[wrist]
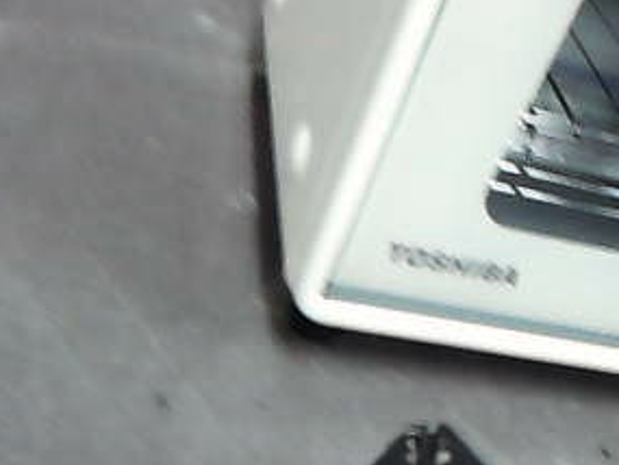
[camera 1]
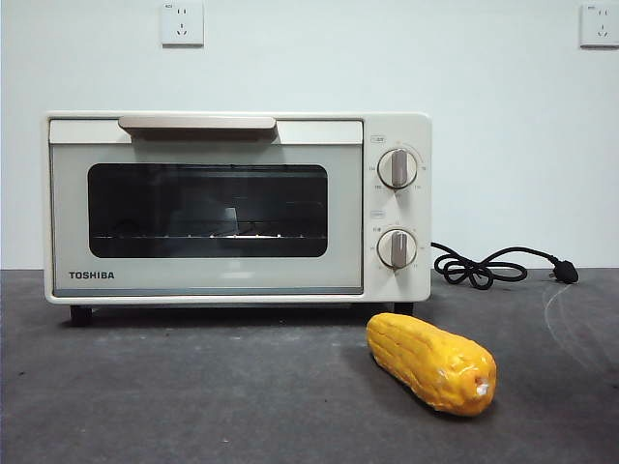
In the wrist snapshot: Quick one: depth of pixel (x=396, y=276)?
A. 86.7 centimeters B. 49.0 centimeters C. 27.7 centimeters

C

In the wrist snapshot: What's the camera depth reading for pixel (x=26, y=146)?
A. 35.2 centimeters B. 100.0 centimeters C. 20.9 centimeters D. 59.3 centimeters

A

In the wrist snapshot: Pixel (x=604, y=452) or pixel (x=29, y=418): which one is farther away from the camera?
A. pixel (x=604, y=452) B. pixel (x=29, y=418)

A

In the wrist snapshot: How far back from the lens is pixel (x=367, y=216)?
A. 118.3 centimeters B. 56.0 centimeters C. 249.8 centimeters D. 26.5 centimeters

D

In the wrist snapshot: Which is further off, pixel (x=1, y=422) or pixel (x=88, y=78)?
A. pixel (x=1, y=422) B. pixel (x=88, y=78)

B

